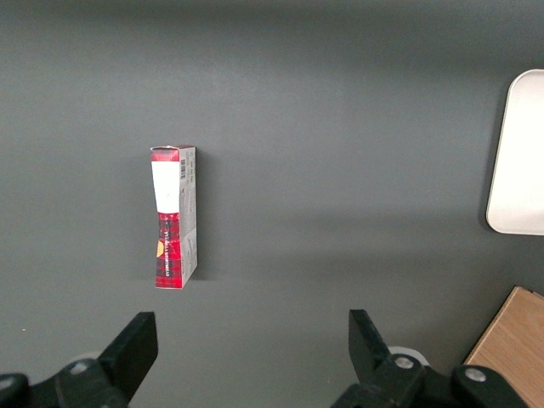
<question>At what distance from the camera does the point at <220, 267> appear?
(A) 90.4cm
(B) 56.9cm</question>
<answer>B</answer>
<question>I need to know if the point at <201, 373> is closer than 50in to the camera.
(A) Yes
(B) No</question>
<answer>A</answer>
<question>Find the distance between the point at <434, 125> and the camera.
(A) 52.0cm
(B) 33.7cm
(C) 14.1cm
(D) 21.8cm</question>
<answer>A</answer>
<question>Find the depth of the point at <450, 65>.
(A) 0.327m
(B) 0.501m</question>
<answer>B</answer>
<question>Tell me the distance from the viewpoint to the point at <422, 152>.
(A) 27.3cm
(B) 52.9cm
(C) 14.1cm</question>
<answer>B</answer>
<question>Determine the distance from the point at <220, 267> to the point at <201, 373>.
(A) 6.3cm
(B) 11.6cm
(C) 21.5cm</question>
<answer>C</answer>
